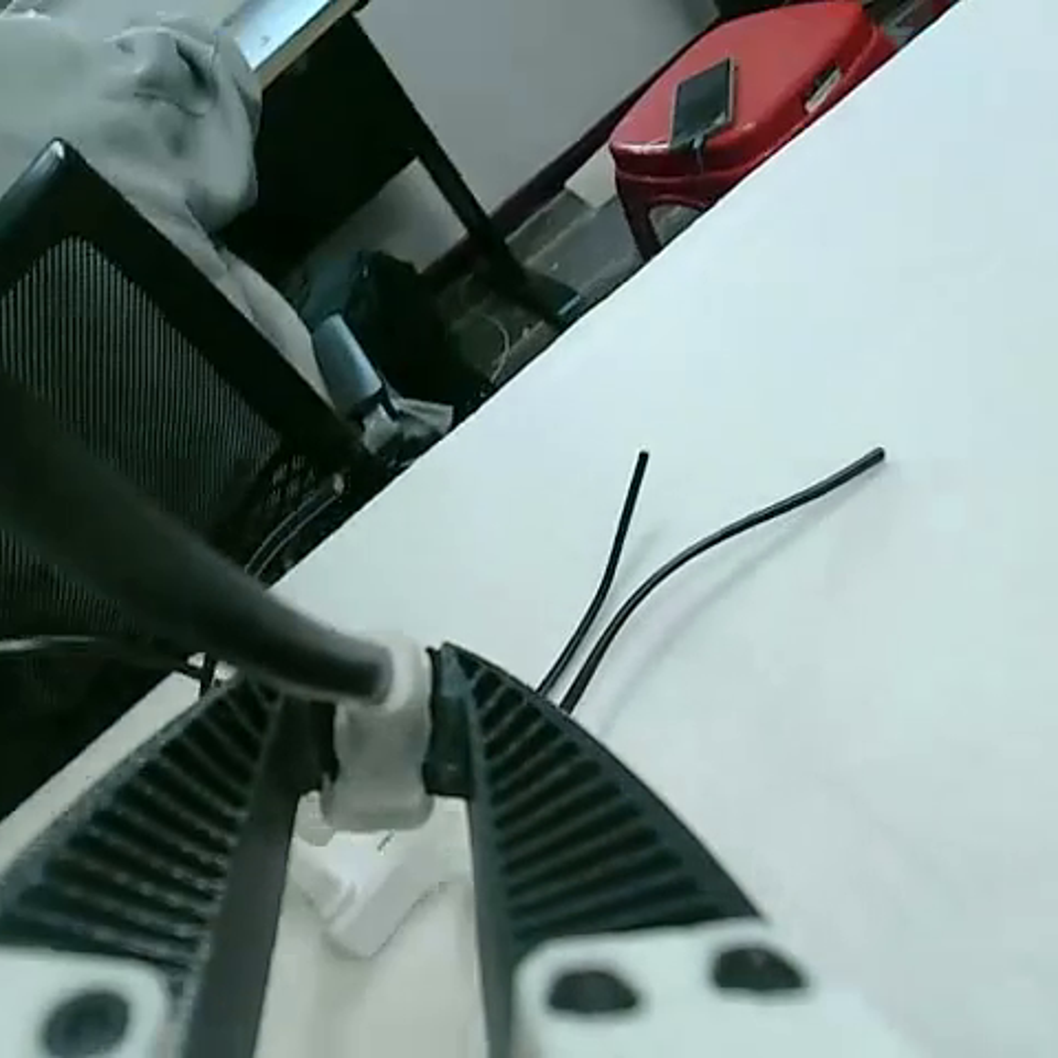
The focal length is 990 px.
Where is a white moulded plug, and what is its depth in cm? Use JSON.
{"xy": [371, 761], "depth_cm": 12.5}
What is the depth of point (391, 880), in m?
0.291
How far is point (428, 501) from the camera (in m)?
0.428
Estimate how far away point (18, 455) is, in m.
0.062
